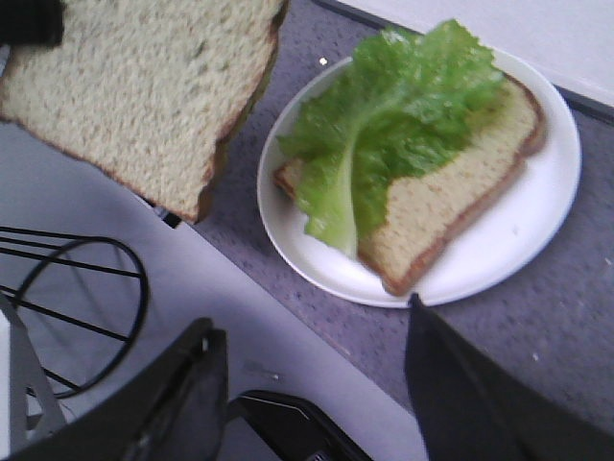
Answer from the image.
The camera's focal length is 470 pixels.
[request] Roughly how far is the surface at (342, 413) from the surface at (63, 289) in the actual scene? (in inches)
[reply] 35.2 inches
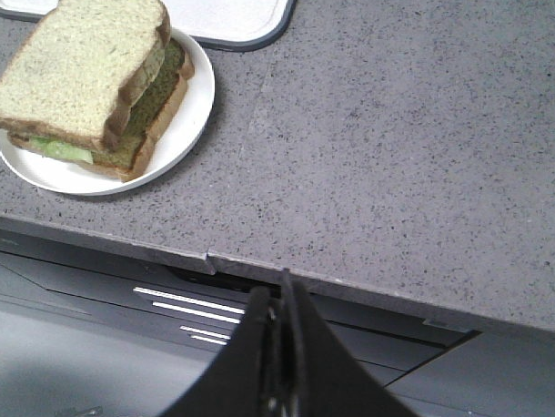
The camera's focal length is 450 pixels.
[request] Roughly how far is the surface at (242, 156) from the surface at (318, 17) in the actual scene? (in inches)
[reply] 6.7 inches
